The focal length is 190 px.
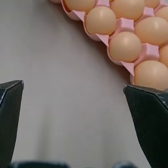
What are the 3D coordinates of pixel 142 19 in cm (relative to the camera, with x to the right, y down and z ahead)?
(7.7, -8.7, 26.3)

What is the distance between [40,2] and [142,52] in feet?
0.530

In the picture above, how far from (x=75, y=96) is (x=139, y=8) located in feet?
0.461

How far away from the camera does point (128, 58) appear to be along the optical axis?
22.4cm

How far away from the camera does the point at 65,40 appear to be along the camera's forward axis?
254 mm

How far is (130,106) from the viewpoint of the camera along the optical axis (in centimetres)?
10.4

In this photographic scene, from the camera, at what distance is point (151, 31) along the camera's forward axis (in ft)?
0.790

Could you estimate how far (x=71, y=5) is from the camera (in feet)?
0.789

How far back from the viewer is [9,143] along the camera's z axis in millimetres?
73

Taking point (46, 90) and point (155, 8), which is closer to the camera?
point (46, 90)

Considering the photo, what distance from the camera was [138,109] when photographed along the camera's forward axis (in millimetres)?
93

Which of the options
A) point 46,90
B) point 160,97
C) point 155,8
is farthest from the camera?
point 155,8

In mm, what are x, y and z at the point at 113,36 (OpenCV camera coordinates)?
(37, -60, 243)

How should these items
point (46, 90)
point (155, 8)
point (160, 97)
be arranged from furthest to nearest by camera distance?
1. point (155, 8)
2. point (46, 90)
3. point (160, 97)

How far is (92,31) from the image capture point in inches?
9.16

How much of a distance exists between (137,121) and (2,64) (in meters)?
0.176

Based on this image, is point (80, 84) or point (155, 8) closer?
point (80, 84)

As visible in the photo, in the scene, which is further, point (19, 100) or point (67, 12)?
point (67, 12)

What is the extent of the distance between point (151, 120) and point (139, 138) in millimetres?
17

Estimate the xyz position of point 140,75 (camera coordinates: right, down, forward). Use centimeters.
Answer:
(6.2, -1.0, 22.0)

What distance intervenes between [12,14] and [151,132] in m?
0.241

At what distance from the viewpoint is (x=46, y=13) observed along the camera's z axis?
0.267 metres

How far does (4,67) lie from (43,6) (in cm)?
11.6
